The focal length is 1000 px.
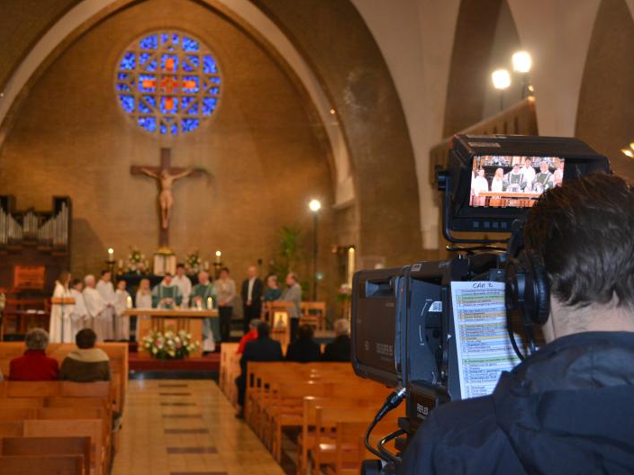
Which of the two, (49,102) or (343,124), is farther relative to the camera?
(49,102)

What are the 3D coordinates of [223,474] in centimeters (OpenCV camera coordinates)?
(-79, 202, 853)

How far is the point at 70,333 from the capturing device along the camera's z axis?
1966 centimetres

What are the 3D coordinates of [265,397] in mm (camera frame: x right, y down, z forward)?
(-553, 1709, 10703)

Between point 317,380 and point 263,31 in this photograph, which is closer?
point 317,380

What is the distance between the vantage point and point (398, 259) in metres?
19.5

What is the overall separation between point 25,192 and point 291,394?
17724 mm

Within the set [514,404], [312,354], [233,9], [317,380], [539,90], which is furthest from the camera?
[233,9]

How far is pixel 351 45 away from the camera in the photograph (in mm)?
19101

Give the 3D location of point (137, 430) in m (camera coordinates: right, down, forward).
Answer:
(-1.99, 2.14, 11.10)

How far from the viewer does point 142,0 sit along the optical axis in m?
24.6

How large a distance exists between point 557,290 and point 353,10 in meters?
18.1

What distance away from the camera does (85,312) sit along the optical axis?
19.8m

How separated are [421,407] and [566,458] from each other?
0.85 meters

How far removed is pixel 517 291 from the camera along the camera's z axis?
1662 mm

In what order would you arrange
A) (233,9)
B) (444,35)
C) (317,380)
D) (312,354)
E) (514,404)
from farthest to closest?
(233,9) > (444,35) > (312,354) > (317,380) > (514,404)

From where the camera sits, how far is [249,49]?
25.8 metres

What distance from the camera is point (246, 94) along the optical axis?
25925 millimetres

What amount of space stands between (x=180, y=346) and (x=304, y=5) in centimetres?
688

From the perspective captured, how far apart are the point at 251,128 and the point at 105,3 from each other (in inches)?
191

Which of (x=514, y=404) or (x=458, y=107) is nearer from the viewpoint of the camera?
(x=514, y=404)

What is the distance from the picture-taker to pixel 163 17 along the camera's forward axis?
2572 centimetres

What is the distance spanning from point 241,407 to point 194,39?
1560cm
